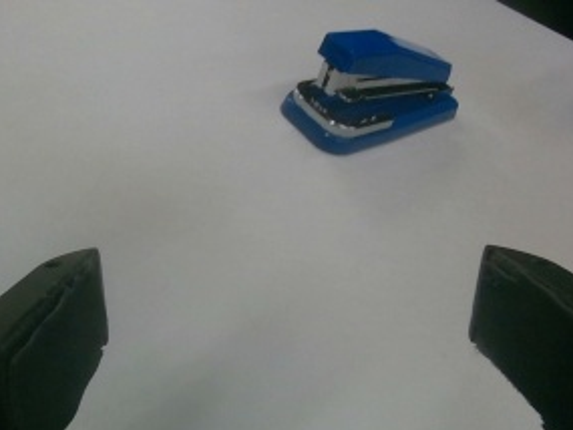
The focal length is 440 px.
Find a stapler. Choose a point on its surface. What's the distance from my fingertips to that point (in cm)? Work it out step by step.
Where the fingertips would meet: pixel (282, 270), depth ≈ 11.4 cm
Stapler: pixel (376, 97), depth ≈ 26.5 cm
Forward = object depth - fingertip depth = 26.5 - 11.4 = 15.1 cm
Right of the fingertips ≈ 7.0 cm
Down from the fingertips ≈ -9.5 cm
Straight-line distance = √(forward² + right² + down²) = √(15.1² + 7.0² + (-9.5)²) = 19.2 cm
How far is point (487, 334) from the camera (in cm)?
8.8
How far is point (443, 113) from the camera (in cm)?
30.2
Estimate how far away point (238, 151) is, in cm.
24.1
